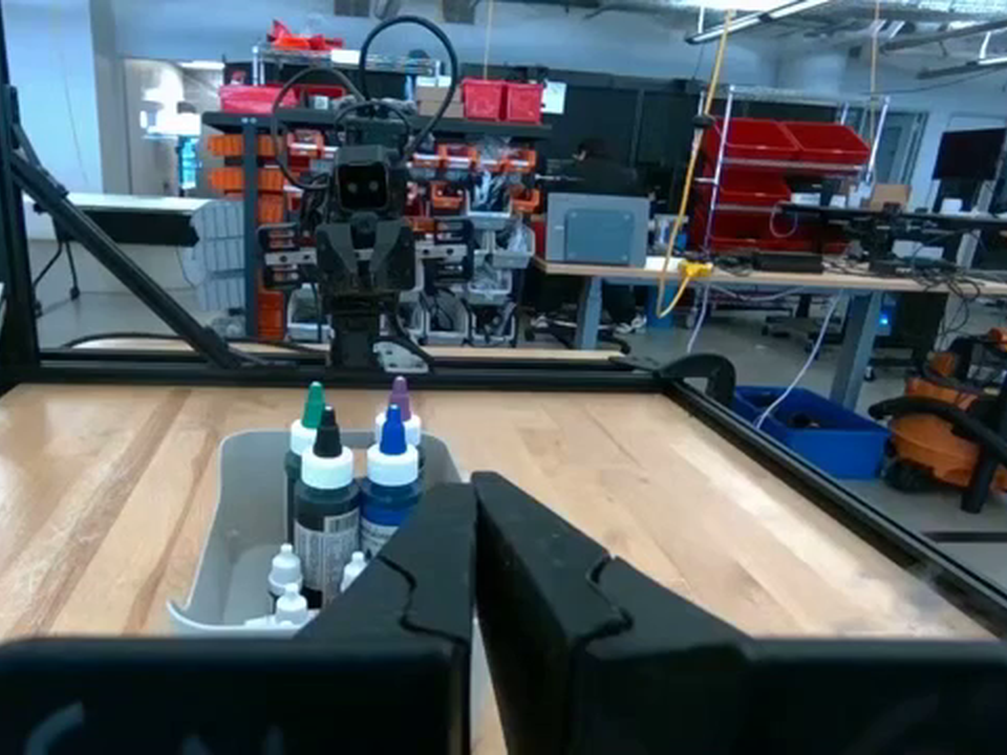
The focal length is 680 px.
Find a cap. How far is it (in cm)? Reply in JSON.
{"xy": [328, 462], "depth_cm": 34.6}
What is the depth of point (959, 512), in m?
2.281
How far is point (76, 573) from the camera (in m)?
0.406
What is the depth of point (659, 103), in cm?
430.0
